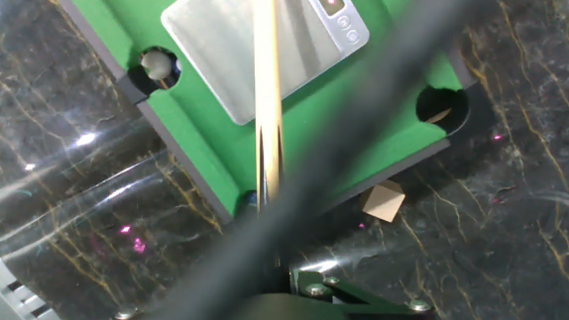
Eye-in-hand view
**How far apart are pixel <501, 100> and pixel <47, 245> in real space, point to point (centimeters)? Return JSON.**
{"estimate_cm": 48}

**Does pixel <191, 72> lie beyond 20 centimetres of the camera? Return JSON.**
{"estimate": true}

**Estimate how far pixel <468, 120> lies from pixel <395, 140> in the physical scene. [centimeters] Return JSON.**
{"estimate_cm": 6}

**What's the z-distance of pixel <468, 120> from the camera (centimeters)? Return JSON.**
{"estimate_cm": 34}

